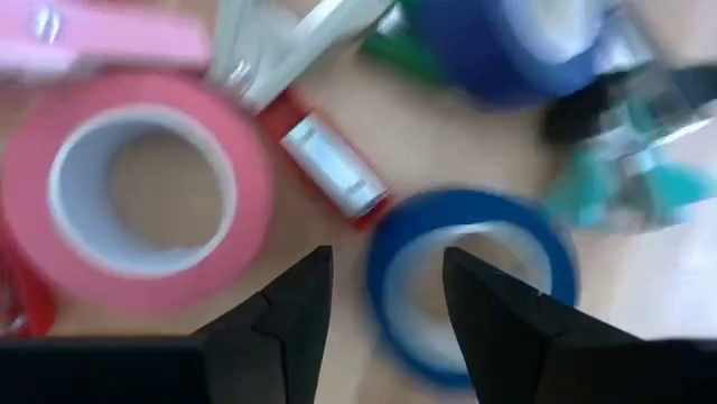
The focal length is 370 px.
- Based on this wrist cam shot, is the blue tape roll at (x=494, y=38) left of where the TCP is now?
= No.
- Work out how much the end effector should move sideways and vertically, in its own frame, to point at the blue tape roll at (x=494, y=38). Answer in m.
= 0.025 to the right, 0.062 up
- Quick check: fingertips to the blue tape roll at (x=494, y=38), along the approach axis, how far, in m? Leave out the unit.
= 0.007
